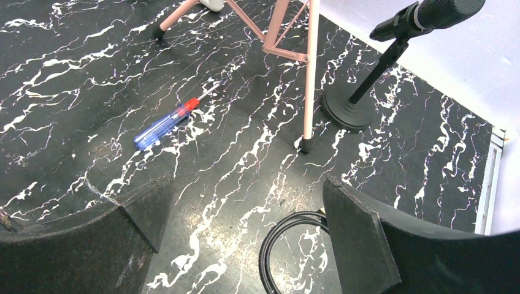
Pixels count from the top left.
Q: If a robot that mixes up left and right were told to grab the one on the left in this view, which of the pink tripod leg at (159, 30) or the microphone at (439, 13) would it grab? Return JSON.
A: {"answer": "the microphone"}
Q: Turned a quarter turn clockwise, would the microphone at (439, 13) sit above the pink tripod leg at (159, 30) in the picture? Return JSON.
A: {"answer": "no"}
Q: If the only one of the pink tripod leg at (159, 30) and the microphone at (439, 13) left unmoved is the one nearest the lens, is the pink tripod leg at (159, 30) left unmoved? Return JSON.
A: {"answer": "no"}
